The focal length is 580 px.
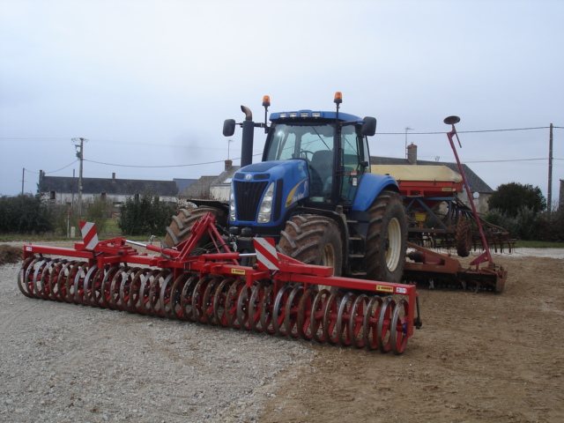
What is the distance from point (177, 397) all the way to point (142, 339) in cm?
165

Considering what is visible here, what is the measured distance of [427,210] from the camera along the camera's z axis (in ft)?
38.1

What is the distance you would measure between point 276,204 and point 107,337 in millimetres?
2538

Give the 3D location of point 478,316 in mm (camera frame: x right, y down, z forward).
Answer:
(2578, 1384, 7664)

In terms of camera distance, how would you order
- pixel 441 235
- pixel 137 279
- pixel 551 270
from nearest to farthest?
pixel 137 279
pixel 441 235
pixel 551 270

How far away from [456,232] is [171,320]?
261 inches

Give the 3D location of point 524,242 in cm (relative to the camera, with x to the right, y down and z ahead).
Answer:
(1159, 149, 2784)

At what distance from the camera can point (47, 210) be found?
24.4 metres

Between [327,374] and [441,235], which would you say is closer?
[327,374]

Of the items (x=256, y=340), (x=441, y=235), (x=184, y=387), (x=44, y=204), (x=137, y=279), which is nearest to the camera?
(x=184, y=387)

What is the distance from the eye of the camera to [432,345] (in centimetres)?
581

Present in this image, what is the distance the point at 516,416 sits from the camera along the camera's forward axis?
383cm

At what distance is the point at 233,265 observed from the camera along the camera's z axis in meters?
6.27

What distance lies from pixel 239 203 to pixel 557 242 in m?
26.7

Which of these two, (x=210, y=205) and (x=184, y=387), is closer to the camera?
(x=184, y=387)

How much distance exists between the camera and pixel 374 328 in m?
5.48

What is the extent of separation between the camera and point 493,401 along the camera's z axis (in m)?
4.11

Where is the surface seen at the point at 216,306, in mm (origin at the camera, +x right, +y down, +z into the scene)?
(-688, 992, 6105)

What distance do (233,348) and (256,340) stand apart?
382 millimetres

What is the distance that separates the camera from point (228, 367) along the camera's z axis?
4.77 metres

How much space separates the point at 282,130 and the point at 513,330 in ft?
13.0

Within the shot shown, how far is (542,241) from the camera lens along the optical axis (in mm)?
30094

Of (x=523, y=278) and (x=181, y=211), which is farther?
(x=523, y=278)
